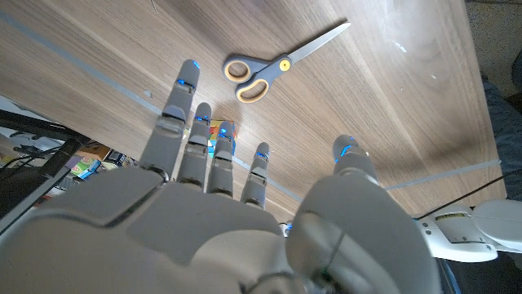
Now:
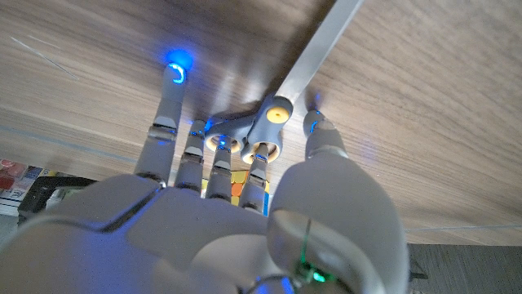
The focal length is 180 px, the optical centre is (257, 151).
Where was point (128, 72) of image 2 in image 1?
out of view
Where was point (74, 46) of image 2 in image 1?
out of view
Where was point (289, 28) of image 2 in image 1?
out of view
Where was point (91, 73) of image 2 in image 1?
out of view
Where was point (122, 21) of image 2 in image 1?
out of view
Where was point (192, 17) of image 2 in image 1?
out of view
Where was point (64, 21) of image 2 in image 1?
out of view
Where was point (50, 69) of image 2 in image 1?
out of view
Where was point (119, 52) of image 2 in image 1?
out of view
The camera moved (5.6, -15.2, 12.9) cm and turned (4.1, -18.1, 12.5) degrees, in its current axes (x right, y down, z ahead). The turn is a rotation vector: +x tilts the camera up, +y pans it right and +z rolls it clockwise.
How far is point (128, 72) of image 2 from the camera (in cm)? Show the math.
Same point in image 1: out of view, so can't triangulate
Depth ≈ 12.6 cm
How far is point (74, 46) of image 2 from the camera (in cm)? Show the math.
Same point in image 1: out of view, so can't triangulate
Depth ≈ 11.5 cm
